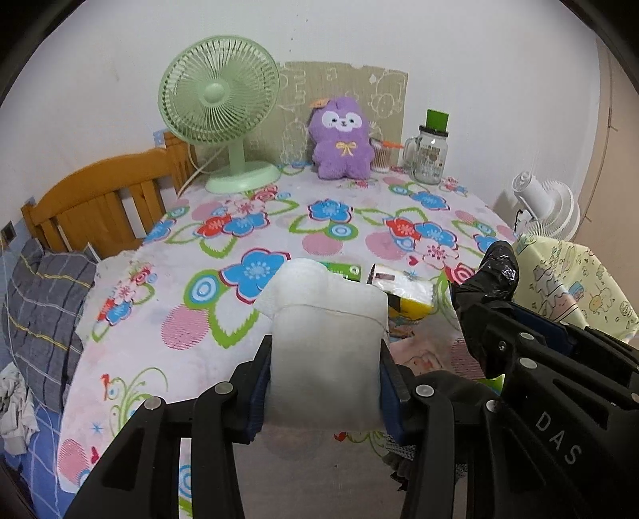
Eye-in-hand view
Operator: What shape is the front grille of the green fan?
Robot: Round
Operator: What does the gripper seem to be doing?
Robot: Handling a folded white cloth
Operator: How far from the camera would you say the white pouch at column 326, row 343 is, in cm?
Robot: About 10.2 cm
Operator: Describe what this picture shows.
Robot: A black gripper is at a white folded cloth over a table with a flowery cover, with fans, a plush toy and other household items around it.
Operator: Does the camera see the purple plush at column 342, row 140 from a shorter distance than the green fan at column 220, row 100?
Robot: Nope
